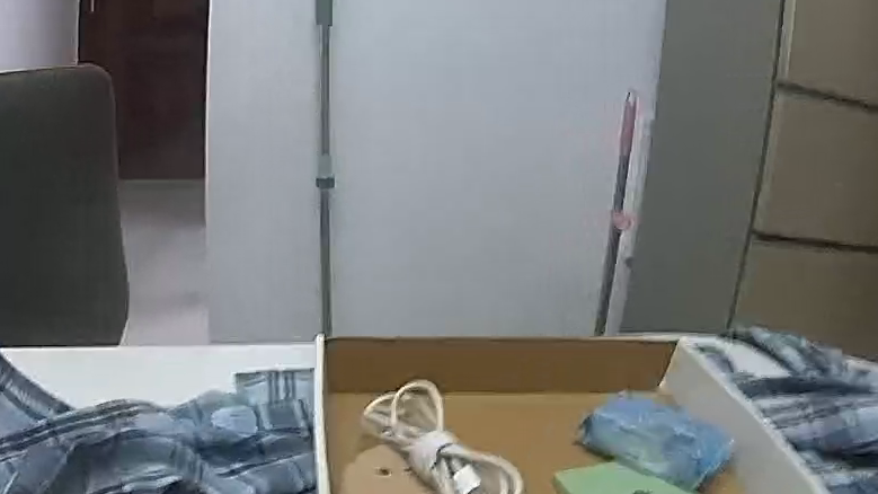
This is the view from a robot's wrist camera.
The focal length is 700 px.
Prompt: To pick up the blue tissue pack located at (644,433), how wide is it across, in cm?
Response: 4.0 centimeters.

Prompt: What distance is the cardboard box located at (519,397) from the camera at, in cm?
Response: 43.7 centimeters.

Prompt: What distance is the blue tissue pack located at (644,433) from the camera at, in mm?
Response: 367 millimeters.

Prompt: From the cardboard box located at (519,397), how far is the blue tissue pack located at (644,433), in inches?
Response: 3.7 inches.

